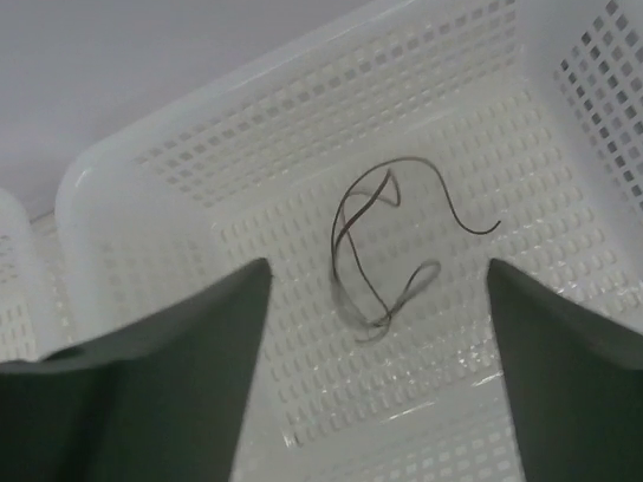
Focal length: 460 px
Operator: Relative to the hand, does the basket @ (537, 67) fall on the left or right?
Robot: right
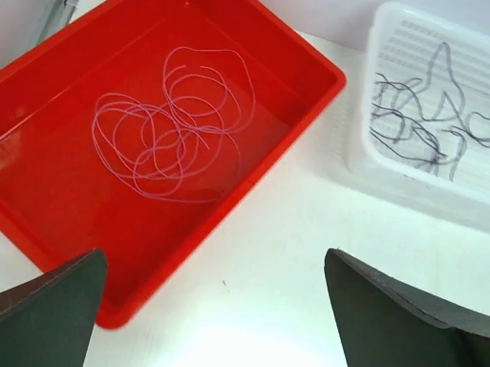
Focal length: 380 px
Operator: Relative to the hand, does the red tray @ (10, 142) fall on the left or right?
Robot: left
